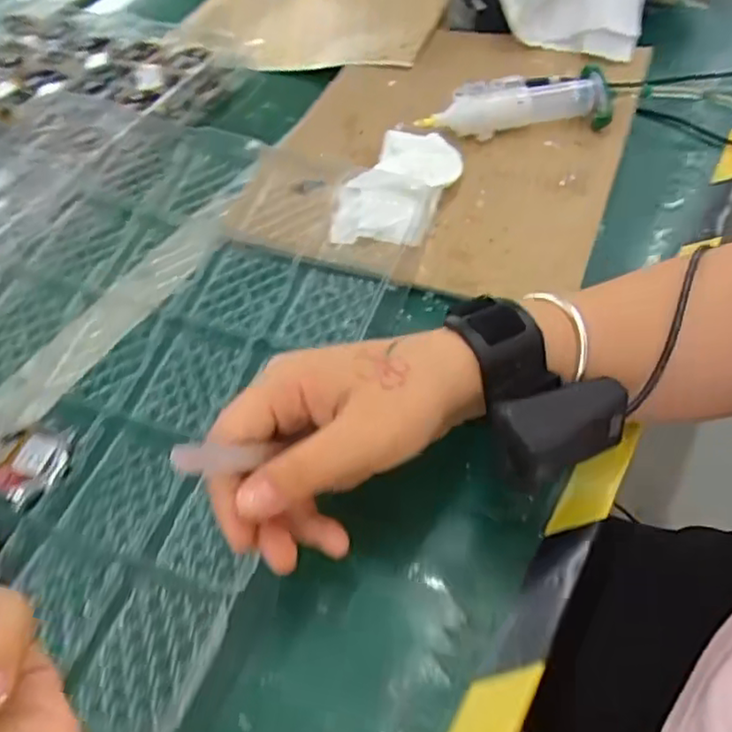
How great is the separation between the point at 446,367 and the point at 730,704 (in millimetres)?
216

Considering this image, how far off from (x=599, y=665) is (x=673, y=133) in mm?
395

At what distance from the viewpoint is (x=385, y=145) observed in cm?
50.7

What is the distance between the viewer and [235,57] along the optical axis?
647 millimetres

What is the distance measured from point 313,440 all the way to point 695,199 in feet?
1.17

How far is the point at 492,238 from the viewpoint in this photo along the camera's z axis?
437 millimetres

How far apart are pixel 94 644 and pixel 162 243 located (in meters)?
0.25

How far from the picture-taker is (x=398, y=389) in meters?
0.27

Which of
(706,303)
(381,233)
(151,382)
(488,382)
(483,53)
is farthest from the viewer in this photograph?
(483,53)

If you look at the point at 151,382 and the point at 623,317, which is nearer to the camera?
the point at 623,317

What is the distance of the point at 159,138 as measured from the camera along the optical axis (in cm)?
48.2

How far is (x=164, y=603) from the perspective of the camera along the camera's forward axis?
0.31 m

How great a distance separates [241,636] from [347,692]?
0.05 m

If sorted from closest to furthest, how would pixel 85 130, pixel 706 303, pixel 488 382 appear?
pixel 488 382 → pixel 706 303 → pixel 85 130

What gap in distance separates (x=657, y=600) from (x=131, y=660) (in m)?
0.36

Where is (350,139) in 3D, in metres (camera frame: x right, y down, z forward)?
(-0.012, -0.179, 0.521)

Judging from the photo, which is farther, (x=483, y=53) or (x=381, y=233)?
(x=483, y=53)

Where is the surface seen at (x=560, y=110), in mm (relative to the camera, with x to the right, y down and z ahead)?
(146, -193, 498)

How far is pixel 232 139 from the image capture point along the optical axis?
460mm

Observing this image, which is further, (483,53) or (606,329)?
(483,53)

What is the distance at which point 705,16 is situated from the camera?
65.9cm

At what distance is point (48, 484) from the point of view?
34.8 centimetres

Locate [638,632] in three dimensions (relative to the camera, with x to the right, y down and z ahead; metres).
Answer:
(0.189, 0.185, 0.459)
